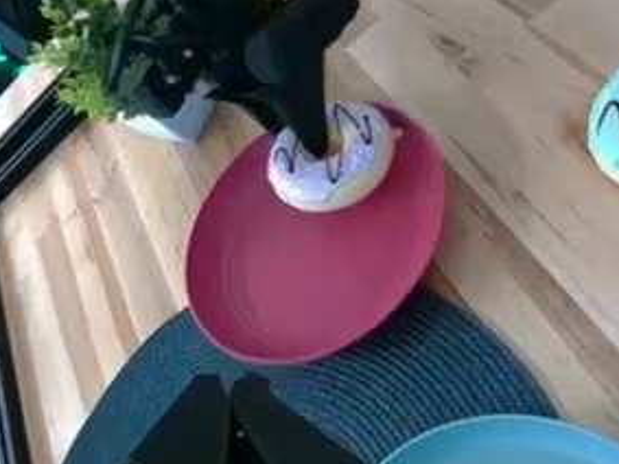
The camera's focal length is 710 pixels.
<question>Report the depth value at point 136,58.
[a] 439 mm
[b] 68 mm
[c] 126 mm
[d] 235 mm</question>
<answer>a</answer>
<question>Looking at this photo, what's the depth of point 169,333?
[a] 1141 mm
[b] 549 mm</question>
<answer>b</answer>
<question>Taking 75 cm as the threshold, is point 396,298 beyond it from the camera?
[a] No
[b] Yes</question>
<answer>a</answer>
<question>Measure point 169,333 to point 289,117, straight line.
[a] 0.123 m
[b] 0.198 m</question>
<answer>b</answer>
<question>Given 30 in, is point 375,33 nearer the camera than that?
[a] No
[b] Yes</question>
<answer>b</answer>
